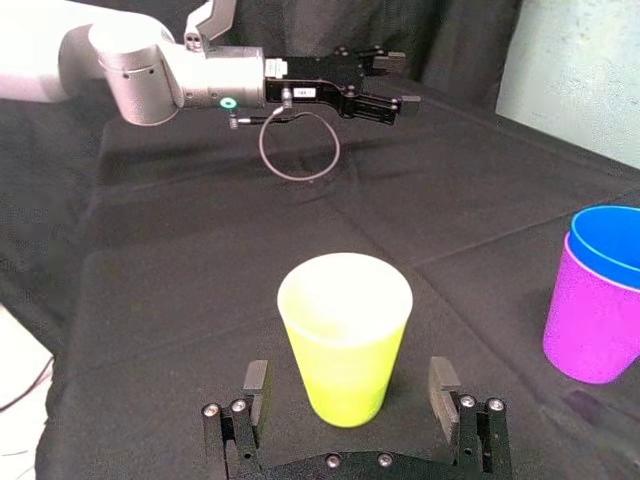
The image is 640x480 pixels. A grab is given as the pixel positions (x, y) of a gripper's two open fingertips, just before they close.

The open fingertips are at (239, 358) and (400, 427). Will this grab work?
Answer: No

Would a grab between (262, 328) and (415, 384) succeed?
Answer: Yes

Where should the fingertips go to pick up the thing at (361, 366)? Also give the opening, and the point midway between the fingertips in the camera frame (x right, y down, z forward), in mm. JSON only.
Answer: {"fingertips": [[264, 334], [426, 333]], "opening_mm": 84, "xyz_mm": [11, 45, 204]}

